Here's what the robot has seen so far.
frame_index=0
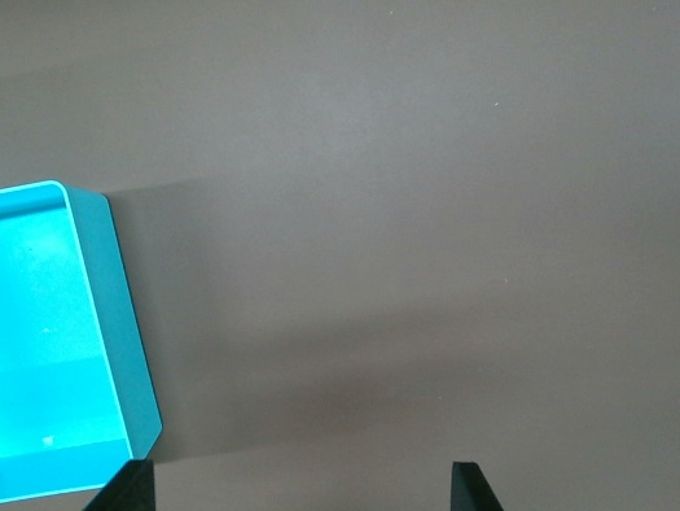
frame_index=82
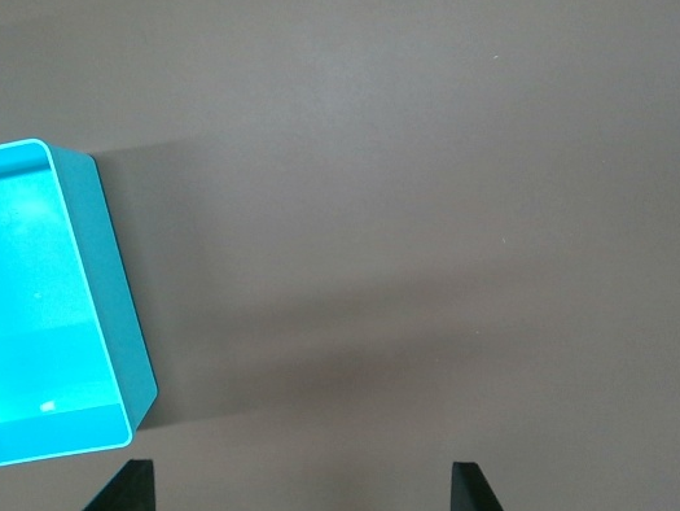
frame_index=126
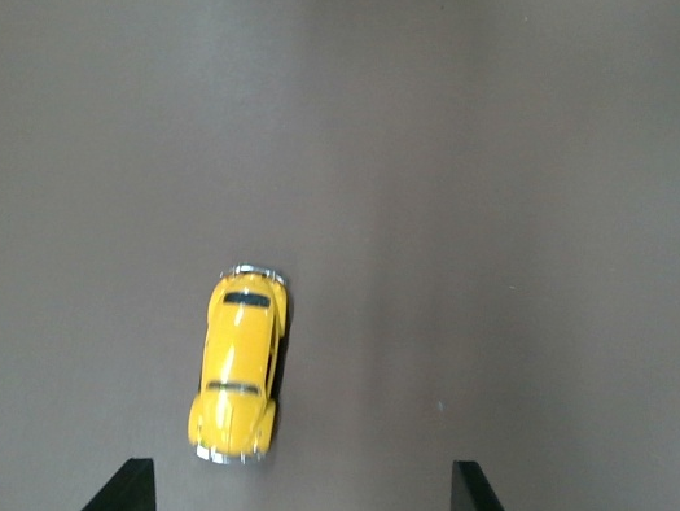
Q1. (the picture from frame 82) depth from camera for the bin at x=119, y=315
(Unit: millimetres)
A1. 542 mm

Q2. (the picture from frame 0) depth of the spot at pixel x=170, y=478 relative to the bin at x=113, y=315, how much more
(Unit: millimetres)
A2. 96 mm

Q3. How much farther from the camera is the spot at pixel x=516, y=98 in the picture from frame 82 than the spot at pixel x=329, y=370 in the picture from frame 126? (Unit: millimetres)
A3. 225 mm

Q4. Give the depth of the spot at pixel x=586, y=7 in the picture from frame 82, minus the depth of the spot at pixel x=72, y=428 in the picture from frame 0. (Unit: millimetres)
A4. -89 mm

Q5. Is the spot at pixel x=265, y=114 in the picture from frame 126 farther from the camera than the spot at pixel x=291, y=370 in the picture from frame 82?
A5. No

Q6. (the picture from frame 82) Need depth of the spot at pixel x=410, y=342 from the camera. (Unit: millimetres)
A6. 596 mm

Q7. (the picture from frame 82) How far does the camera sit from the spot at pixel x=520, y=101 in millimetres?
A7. 540 mm

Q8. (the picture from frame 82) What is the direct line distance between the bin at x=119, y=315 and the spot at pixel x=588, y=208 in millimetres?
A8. 531 mm

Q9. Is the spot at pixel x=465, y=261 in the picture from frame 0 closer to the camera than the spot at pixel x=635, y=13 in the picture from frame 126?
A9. No

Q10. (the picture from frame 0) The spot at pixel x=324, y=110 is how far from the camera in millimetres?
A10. 558 mm

